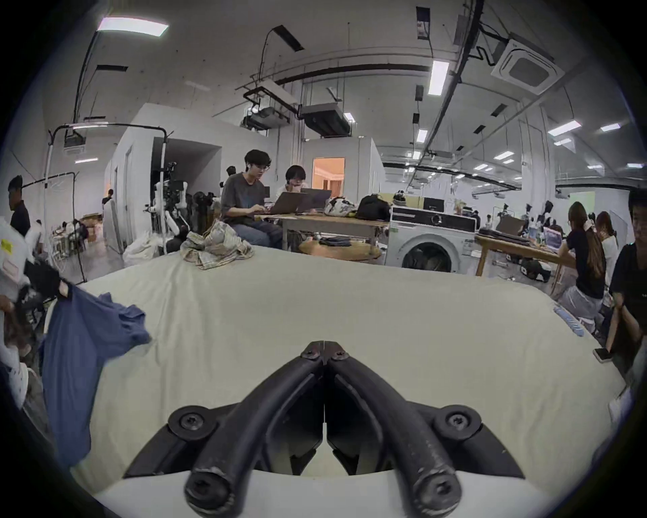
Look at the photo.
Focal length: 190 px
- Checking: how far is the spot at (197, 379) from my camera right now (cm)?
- 21.8 cm
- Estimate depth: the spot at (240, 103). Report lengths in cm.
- 406.4 cm
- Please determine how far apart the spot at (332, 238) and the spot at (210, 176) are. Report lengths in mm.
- 4158 mm
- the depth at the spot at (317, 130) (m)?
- 4.822 m
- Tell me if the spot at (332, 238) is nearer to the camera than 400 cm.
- yes
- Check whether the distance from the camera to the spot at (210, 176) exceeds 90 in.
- yes
